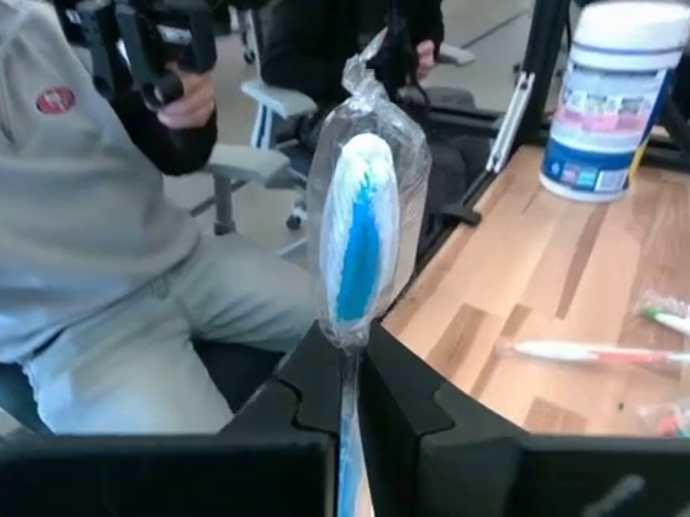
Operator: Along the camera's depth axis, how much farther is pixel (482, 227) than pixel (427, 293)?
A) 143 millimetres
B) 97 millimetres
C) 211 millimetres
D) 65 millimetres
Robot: B) 97 millimetres
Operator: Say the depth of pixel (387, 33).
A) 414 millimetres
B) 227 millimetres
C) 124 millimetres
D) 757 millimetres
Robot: D) 757 millimetres
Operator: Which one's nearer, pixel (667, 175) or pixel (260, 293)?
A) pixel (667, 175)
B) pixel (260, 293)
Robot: A) pixel (667, 175)
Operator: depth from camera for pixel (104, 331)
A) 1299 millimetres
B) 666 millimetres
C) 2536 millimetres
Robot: B) 666 millimetres
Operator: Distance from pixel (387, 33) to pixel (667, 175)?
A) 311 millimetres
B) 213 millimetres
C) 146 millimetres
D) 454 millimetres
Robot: D) 454 millimetres
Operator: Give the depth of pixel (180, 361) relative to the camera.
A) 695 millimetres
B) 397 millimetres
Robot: A) 695 millimetres
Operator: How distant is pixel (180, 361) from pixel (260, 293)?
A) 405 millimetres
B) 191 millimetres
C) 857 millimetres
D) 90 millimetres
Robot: B) 191 millimetres
